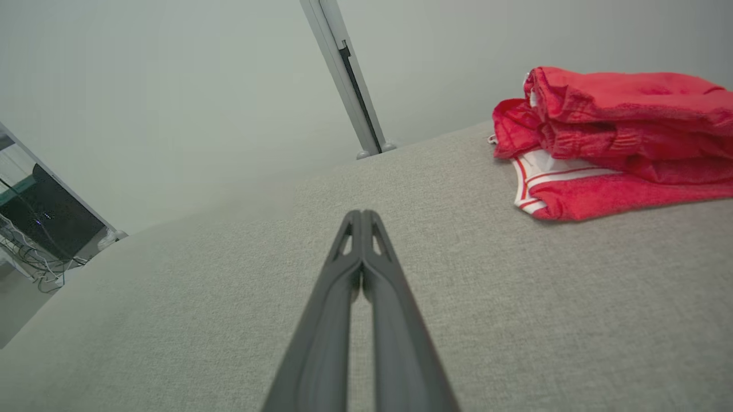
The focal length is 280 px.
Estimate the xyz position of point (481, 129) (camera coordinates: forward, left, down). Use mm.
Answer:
(408, -167, -106)

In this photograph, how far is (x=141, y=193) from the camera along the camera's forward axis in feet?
3.000

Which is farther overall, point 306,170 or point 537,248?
point 306,170

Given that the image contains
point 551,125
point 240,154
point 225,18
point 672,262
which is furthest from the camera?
point 240,154

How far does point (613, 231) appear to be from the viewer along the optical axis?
0.662 feet

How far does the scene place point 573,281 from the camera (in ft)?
0.609

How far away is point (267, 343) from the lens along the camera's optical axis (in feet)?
0.753

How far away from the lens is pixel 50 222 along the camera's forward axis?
1548 millimetres

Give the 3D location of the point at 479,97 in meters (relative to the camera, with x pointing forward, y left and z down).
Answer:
(0.656, -0.265, -0.245)

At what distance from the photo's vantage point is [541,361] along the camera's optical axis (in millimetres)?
159

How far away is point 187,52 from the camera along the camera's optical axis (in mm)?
640

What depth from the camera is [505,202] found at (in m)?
0.258

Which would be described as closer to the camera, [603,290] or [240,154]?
[603,290]

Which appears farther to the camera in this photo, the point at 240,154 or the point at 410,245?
the point at 240,154

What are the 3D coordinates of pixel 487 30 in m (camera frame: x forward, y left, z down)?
(0.572, -0.249, -0.354)

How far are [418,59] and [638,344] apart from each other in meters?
0.612

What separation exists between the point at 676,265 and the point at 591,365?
3.57 inches

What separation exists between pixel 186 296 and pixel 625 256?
1.345 feet

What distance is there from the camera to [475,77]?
2.066ft

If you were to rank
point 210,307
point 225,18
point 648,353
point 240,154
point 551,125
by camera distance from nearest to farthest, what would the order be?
1. point 648,353
2. point 551,125
3. point 210,307
4. point 225,18
5. point 240,154

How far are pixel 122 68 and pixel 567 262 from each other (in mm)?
955

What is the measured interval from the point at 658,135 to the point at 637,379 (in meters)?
0.165

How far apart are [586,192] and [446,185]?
0.125 metres
